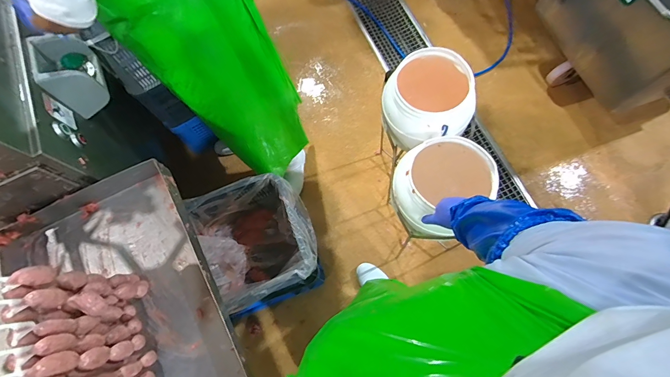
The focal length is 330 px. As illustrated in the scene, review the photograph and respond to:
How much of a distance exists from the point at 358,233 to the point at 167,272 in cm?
83.0

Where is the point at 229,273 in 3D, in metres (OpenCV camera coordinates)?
(-0.376, 0.304, 1.183)

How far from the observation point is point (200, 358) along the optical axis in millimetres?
757

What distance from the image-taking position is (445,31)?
5.864ft

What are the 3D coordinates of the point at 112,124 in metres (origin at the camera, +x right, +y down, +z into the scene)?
(-0.704, -0.204, 1.047)

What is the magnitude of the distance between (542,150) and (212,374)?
1.55 m

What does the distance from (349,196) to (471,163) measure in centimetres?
72.9

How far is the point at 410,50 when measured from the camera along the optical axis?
68.39 inches

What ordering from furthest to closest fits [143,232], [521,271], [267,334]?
[267,334] > [143,232] > [521,271]

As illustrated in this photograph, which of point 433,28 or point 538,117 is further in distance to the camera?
point 433,28

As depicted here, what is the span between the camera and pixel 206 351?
0.76 m

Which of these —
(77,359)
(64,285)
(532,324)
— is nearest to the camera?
(532,324)

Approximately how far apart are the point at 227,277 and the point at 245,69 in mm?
707

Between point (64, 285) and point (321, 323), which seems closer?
point (64, 285)

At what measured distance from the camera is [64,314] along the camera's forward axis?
1.963 ft

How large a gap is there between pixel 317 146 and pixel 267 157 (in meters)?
0.44

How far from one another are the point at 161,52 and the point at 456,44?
1553mm

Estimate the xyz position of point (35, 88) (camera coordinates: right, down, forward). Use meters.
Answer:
(-0.693, -0.231, 0.764)

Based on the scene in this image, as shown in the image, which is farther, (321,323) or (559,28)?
(559,28)

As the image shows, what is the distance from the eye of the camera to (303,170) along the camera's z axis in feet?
4.95

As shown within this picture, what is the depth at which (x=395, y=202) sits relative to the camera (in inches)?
35.30

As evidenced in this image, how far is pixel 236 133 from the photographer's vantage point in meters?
1.05

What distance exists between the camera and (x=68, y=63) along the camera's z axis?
2.700ft
